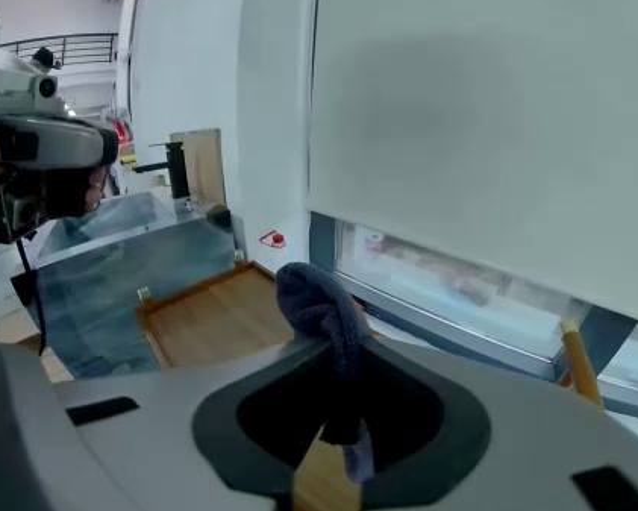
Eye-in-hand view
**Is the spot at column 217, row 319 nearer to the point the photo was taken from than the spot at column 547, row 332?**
Yes.

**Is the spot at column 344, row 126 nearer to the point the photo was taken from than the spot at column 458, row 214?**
No.

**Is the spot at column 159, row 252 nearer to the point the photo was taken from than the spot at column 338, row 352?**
No.

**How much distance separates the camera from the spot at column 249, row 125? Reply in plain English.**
The range from the camera to the spot at column 249, row 125 is 20.1 inches.

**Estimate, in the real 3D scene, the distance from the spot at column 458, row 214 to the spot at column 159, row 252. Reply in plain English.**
Between the spot at column 458, row 214 and the spot at column 159, row 252, the distance is 25.4 inches.

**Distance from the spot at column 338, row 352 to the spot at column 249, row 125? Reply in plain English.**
Between the spot at column 249, row 125 and the spot at column 338, row 352, the distance is 22.7 inches.

